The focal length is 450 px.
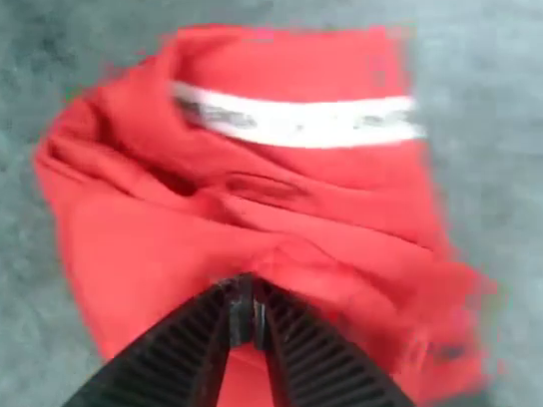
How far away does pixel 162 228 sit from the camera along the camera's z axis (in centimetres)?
13.2

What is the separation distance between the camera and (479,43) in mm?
140

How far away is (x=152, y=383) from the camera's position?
87 millimetres

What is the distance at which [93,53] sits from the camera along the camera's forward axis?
13.6cm

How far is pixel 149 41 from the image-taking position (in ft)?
0.447

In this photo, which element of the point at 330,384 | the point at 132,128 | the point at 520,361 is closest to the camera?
the point at 330,384

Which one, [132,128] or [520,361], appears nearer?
[132,128]

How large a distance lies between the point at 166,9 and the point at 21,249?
0.086m

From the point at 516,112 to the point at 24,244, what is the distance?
6.33 inches

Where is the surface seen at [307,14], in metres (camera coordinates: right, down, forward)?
(0.011, -0.056, 0.137)

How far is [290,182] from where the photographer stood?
0.438 feet

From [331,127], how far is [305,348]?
6.8 cm

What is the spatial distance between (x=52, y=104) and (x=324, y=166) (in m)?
0.084

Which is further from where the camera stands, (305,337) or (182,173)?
(182,173)

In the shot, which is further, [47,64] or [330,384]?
[47,64]

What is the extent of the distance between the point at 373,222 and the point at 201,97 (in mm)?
64

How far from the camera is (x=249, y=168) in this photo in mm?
132

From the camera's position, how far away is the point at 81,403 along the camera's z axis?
80 mm

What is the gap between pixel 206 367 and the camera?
0.312ft

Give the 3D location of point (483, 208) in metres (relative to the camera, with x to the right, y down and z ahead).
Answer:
(0.070, 0.002, 0.150)

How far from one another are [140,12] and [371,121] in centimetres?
7.6

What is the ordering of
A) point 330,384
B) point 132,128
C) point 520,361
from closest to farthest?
point 330,384, point 132,128, point 520,361

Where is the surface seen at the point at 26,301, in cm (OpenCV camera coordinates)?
(-7.9, 3.2, 14.6)
